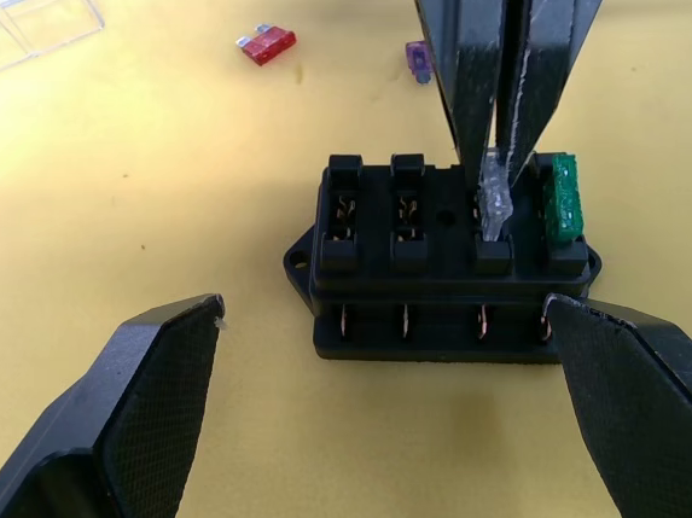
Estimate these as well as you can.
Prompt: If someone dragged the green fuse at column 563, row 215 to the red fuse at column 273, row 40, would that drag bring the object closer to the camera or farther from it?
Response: Farther

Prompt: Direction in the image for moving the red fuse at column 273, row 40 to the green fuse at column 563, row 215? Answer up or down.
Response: Down

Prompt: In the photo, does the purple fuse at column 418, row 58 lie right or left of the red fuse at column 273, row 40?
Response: Right

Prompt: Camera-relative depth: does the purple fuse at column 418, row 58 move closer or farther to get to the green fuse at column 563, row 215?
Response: Closer

